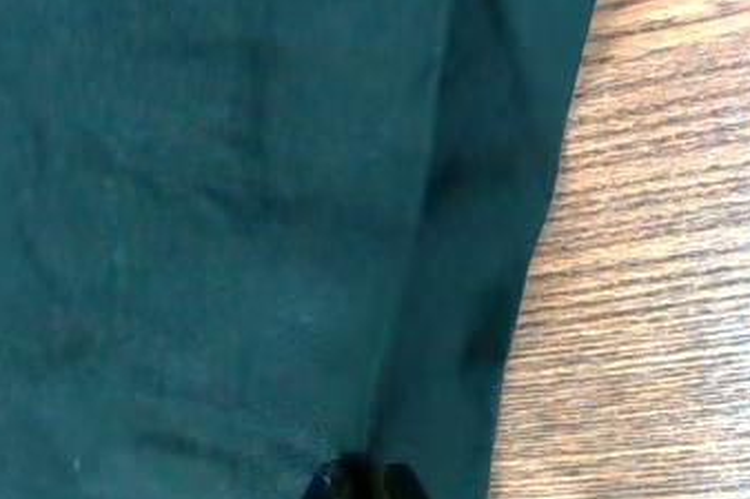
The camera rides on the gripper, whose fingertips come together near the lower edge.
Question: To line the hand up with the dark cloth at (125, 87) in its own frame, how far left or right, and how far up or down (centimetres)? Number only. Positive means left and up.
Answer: 4.3, 4.3

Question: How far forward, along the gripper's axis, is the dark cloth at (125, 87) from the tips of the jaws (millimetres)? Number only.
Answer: 48

